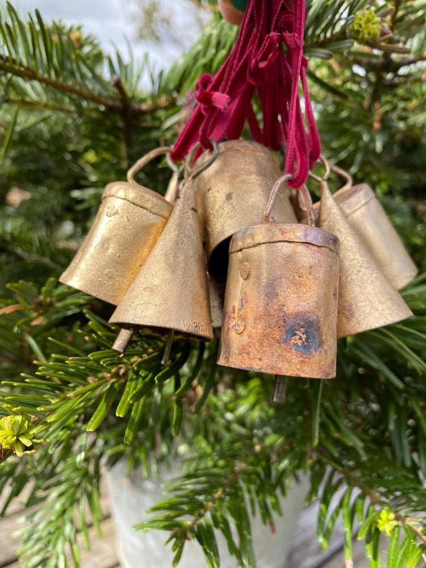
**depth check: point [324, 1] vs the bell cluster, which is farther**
point [324, 1]

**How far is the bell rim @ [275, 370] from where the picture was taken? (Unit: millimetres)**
177 mm

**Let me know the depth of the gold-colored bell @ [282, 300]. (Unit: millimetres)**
181 mm

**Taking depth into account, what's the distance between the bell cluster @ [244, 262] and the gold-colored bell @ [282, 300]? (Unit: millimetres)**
19 mm

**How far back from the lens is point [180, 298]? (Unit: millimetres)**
189 mm

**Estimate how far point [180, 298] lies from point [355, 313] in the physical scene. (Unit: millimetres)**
64 mm

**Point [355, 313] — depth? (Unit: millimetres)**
200 mm

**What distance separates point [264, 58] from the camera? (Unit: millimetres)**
209 mm

